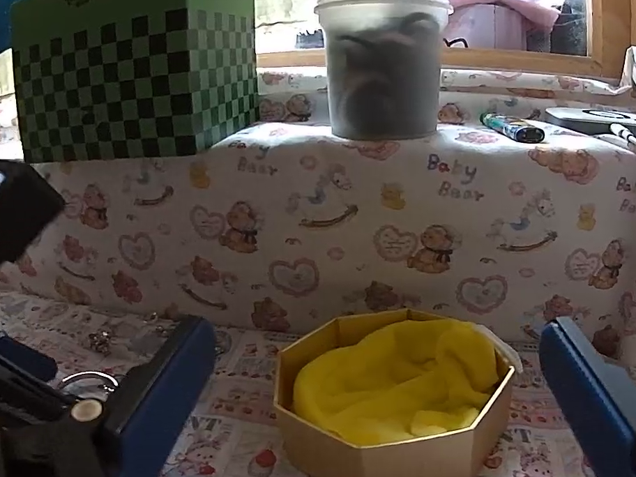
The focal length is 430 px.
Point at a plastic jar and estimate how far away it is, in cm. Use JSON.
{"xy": [383, 31], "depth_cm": 25.8}
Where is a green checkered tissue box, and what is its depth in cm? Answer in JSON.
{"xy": [131, 59], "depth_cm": 22.9}
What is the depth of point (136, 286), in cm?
31.0
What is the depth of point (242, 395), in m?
0.239
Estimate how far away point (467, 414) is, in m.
0.196
